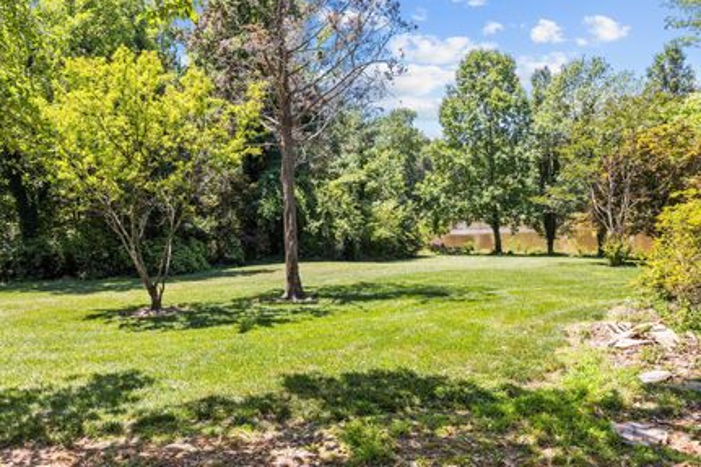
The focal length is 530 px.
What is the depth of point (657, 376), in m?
6.29
